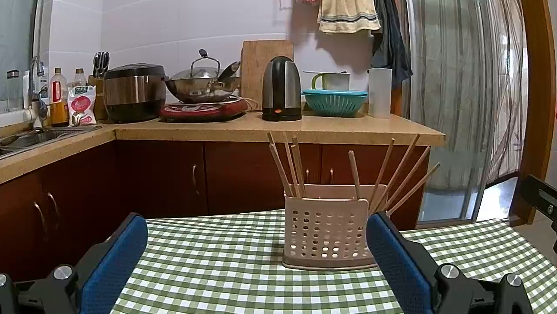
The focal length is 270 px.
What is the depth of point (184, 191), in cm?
87.8
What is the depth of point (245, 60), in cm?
128.2
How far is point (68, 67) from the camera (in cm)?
117.7
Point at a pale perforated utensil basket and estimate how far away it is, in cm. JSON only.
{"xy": [323, 224], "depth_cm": 41.3}
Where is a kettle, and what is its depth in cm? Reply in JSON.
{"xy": [280, 79], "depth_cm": 89.9}
